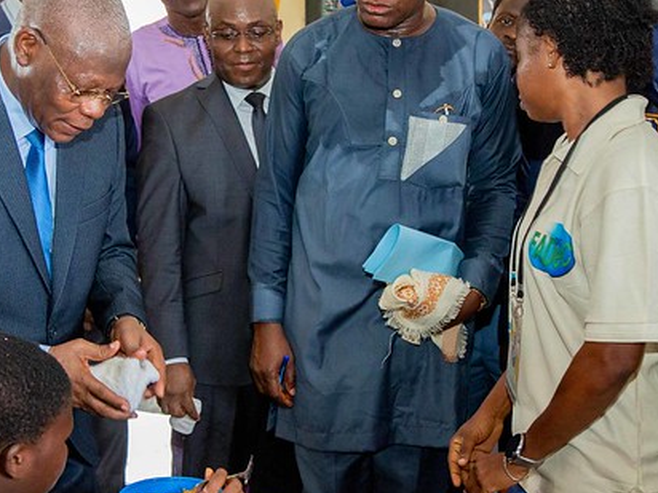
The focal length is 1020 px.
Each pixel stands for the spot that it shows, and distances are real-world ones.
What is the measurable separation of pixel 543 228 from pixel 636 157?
24 centimetres

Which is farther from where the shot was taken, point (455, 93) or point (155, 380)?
point (455, 93)

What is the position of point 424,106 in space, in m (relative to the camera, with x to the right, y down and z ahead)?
(0.25, -0.37, 2.68)

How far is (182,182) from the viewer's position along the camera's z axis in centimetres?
311

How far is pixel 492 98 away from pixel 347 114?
41cm

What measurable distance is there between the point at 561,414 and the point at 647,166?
0.49 meters

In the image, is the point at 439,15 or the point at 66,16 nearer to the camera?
the point at 66,16

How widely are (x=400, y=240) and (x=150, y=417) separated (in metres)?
3.85

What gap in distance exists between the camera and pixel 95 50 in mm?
2050

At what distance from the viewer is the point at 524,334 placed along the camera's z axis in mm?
2157

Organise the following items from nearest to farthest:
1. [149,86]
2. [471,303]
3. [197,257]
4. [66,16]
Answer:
[66,16] < [471,303] < [197,257] < [149,86]

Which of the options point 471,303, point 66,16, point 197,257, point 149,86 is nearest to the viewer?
point 66,16

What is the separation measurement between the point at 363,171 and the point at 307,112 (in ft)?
0.80

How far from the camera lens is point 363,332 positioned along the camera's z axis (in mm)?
2650

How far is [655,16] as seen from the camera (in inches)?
81.8

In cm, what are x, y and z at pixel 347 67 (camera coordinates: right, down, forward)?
(5, -48, 271)

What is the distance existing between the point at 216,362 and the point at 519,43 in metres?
1.50

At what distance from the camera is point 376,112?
2.67 metres

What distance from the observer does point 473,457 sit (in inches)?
89.0

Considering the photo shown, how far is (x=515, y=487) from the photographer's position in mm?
2205

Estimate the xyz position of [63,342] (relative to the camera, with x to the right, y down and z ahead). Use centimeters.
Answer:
(-62, 22, 233)

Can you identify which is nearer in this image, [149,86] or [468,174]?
[468,174]

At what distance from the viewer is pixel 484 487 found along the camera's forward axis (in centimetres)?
214
